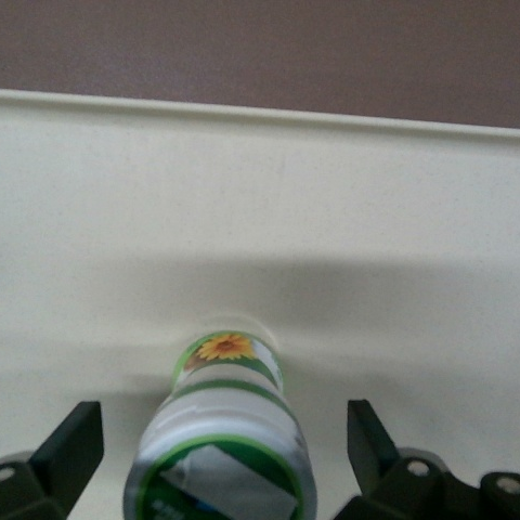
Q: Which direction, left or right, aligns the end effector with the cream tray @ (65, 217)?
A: left
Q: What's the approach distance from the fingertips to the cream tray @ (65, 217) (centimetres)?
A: 3.7 cm
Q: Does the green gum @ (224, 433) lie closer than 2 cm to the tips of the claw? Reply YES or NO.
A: NO
